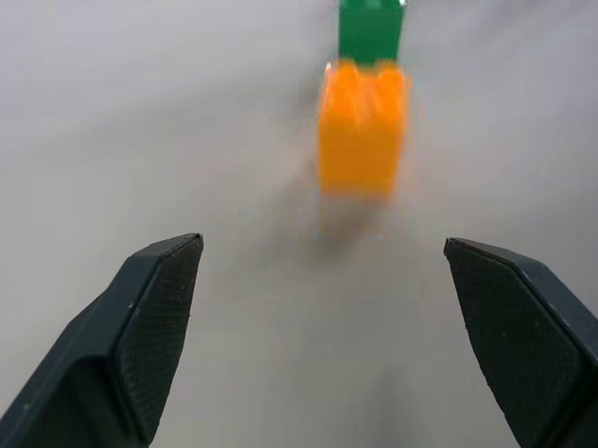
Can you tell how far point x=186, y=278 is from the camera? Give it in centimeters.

roughly 8.8 centimetres

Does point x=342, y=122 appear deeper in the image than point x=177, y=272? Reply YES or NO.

YES

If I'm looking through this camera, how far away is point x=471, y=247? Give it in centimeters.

roughly 8.9 centimetres

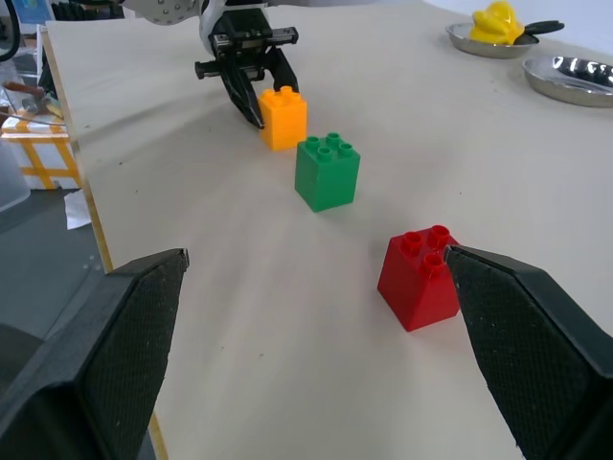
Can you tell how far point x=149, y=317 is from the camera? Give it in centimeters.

roughly 7.6 centimetres

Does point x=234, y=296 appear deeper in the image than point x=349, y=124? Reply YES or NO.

NO

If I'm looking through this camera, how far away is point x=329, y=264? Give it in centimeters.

roughly 22.0 centimetres

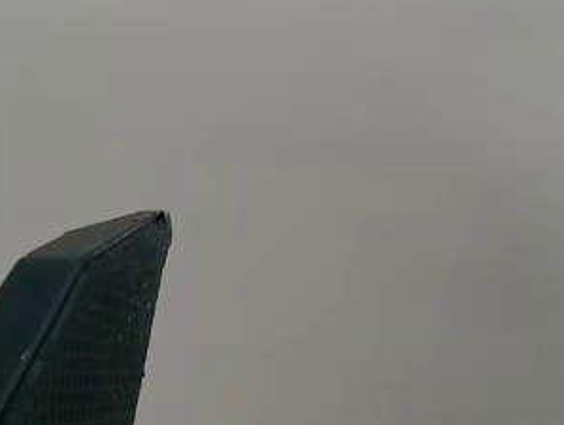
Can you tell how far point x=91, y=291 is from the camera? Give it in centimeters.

roughly 7.7 centimetres

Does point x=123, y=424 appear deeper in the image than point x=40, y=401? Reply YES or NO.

YES

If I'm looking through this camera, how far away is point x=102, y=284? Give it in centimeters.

roughly 8.0 centimetres

